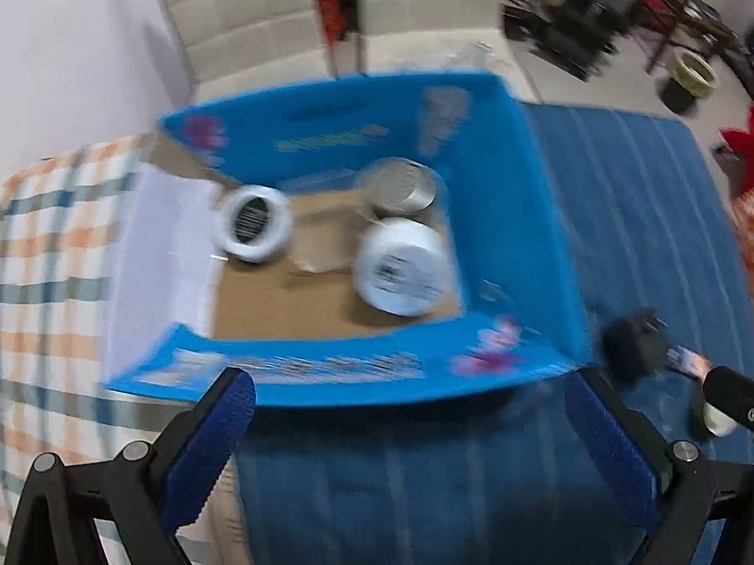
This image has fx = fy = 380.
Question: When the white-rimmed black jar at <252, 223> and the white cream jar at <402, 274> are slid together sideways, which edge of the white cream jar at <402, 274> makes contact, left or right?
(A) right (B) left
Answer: B

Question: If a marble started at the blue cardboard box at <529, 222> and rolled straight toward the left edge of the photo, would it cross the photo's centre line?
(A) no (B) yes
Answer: B

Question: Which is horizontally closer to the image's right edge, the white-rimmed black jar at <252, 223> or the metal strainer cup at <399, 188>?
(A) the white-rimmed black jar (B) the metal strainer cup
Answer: B

